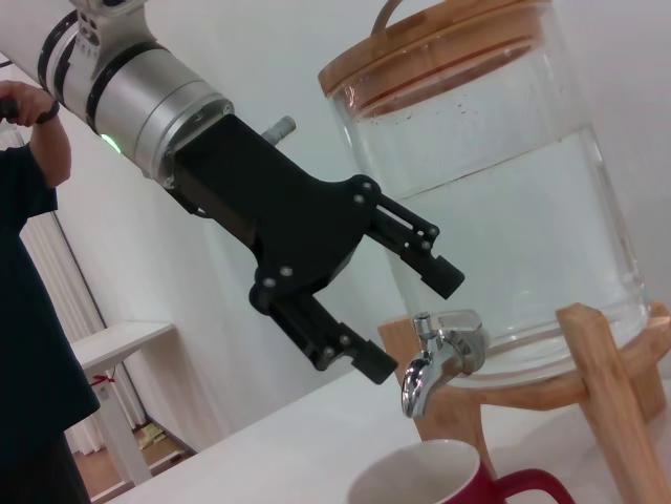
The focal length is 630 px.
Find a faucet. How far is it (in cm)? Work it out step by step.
Position in the image: (439, 358)
Opposite edges: (412, 359), (478, 370)
Span in the image = sqrt((478 - 412)^2 + (370 - 359)^2) = 67 px
Actual span ≈ 4.2 cm
Distance from the camera = focal length * actual span / span in the image = 630 * 4.2 / 67 = 39.5 cm
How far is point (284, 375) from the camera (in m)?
1.219
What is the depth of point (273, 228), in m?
0.285
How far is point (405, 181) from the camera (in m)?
0.383
